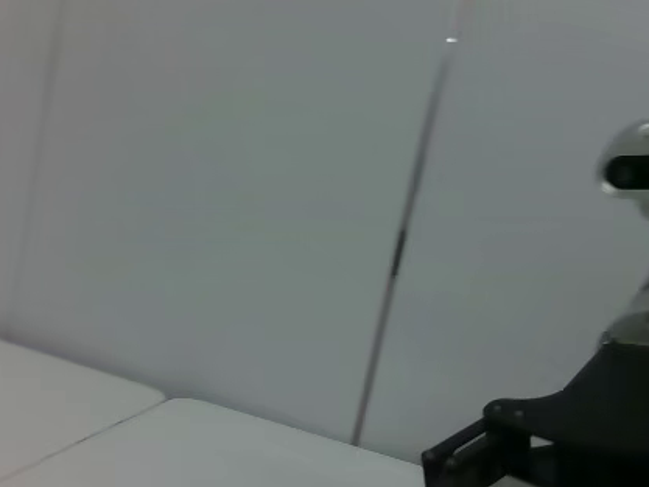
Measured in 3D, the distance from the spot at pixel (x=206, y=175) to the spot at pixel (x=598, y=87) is 0.34 m.
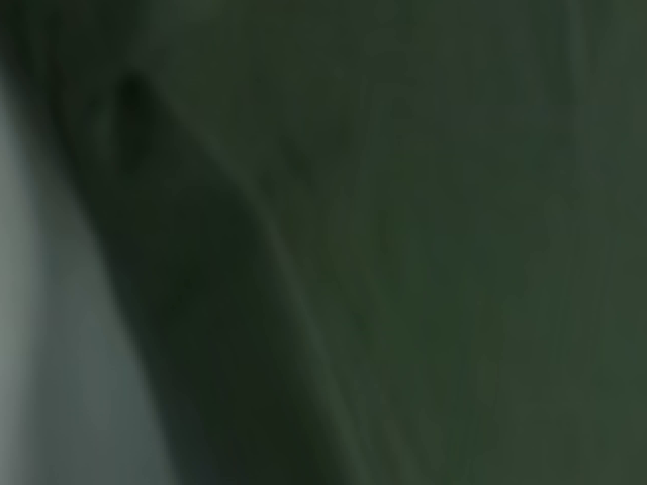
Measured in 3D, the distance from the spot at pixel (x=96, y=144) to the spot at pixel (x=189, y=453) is 0.07 m.
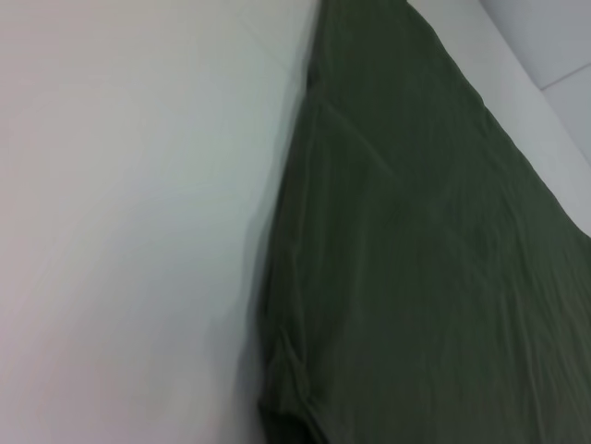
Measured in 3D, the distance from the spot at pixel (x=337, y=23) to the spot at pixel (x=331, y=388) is 0.26 m.
